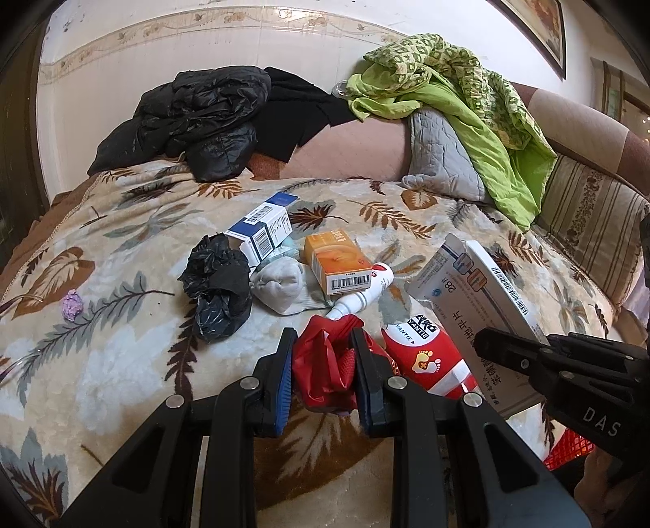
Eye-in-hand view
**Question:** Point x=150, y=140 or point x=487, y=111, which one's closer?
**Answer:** Point x=150, y=140.

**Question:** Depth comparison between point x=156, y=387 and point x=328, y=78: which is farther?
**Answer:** Point x=328, y=78.

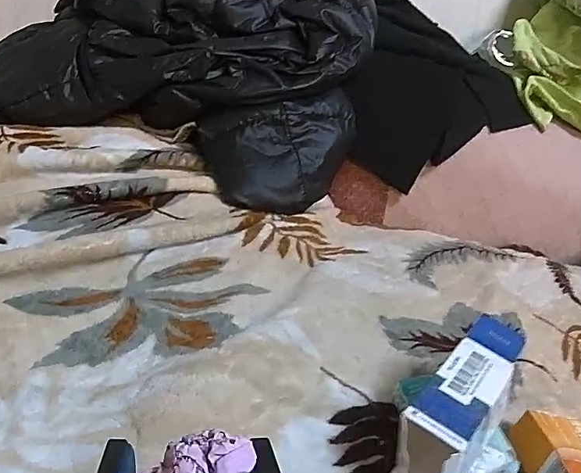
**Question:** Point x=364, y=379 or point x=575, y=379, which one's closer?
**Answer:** Point x=364, y=379.

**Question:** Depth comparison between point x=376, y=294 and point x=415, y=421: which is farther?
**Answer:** Point x=376, y=294.

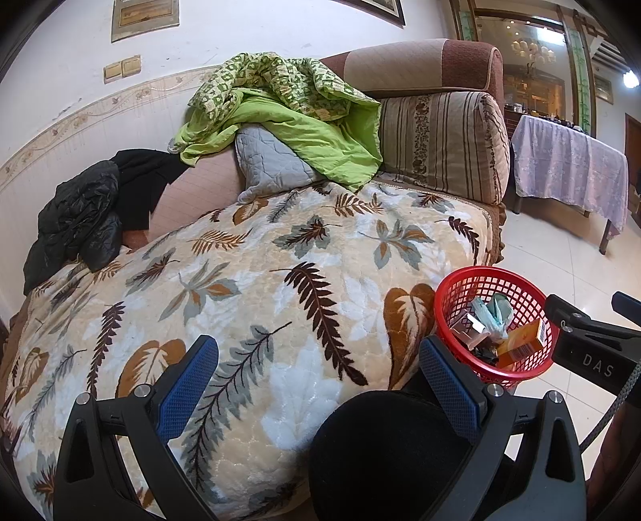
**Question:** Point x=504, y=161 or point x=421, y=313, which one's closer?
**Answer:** Point x=421, y=313.

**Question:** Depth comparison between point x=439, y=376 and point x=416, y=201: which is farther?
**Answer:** Point x=416, y=201.

